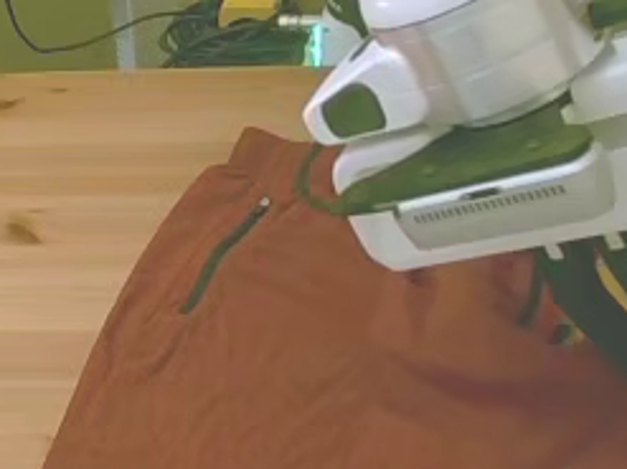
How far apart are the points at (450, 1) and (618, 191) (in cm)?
11.1
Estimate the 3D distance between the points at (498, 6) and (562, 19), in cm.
2.7
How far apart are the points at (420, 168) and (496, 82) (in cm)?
8.0
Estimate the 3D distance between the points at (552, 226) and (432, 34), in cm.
11.1
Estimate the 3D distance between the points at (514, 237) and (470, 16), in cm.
12.0
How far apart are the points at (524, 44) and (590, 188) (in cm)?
7.8
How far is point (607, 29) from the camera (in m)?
0.39
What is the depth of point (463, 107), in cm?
39.0
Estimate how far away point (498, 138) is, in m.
0.40
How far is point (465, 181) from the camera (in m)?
0.44
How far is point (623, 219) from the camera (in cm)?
41.2
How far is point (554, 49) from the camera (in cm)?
37.6
